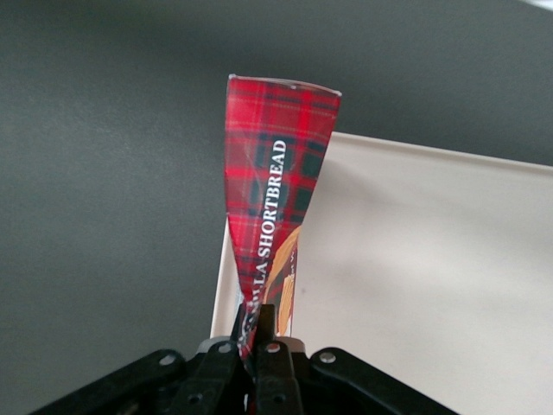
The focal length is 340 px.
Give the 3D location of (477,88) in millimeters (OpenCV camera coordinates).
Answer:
(168, -104, 282)

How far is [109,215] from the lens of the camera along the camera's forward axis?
27.1 centimetres

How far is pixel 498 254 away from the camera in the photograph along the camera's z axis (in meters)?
0.285

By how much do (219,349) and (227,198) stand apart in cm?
5.3

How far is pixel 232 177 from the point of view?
4.84 inches

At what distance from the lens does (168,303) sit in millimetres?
275

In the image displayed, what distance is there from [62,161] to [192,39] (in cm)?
14.4

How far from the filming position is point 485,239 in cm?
28.4

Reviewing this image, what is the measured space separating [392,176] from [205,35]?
19.3 centimetres

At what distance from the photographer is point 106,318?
10.74 inches

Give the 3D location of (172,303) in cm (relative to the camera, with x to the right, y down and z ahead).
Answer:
(-8.8, 7.6, 27.5)

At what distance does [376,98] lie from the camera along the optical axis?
278 millimetres

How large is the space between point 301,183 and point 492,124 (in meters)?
0.245

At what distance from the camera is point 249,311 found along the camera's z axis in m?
0.125

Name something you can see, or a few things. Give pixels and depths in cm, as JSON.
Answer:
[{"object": "red cookie box", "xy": [274, 198], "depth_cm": 12.2}]

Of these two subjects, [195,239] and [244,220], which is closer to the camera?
[244,220]

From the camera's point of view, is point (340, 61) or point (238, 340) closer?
point (238, 340)
